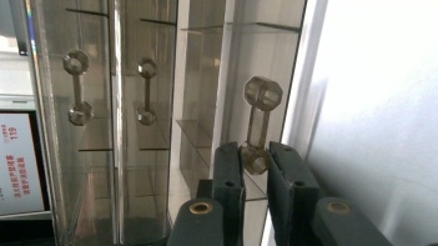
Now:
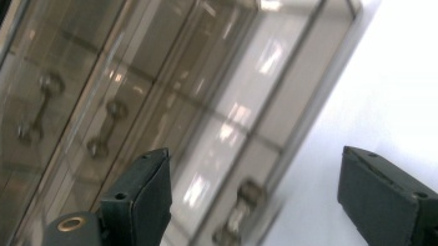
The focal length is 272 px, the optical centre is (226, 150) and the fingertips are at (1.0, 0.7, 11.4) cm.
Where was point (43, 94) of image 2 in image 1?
[73, 76]
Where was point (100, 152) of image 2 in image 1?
[150, 119]
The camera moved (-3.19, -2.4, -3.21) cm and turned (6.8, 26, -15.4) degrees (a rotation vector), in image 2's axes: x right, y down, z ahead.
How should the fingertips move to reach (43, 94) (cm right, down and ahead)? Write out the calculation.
Match in image 1: (73, 76)
Lens distortion: small
Without the rotation = (73, 76) rotated by (-6.8, -26, 15.4) degrees = (-110, 9)
Disparity in x = -110 - 43 = -153 px
Pixels from centre = -110 - 226 = -336 px
Depth = (focal length × move right - pixels from centre × move ahead) / disparity = (272 × (-3.19) - (-336) × (-3.21)) / (-153) = (-867.68 - 1078.56) / (-153) = -1946.24 / (-153) = 12.7 cm
Right of the camera ≈ -8.7 cm
Down from the camera ≈ -2.6 cm
Offset = (right, down, depth) - fingertips = (-8.7, -2.6, 12.7) - (1.0, 0.7, 11.4) = (-9.7, -3.3, 1.3) cm
Between the fingers? no
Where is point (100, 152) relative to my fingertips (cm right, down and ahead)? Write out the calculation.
Match in image 1: (150, 119)
Lens distortion: small
Without the rotation = (150, 119) rotated by (-6.8, -26, 15.4) degrees = (-1, 104)
Disparity in x = -1 - 100 = -101 px
Pixels from centre = -1 - 226 = -227 px
Depth = (focal length × move right - pixels from centre × move ahead) / disparity = (272 × (-3.19) - (-227) × (-3.21)) / (-101) = (-867.68 - 728.67) / (-101) = -1596.35 / (-101) = 15.8 cm
Right of the camera = (x - centre x) × depth / focal length = (100 - 226) × 15.8 / 272 = -7.3 cm
Down from the camera = (y - centre y) × depth / focal length = (152 - 150) × 15.8 / 272 = 0.1 cm
Offset = (right, down, depth) - fingertips = (-7.3, 0.1, 15.8) - (1.0, 0.7, 11.4) = (-8.3, -0.6, 4.4) cm
Between the fingers? no
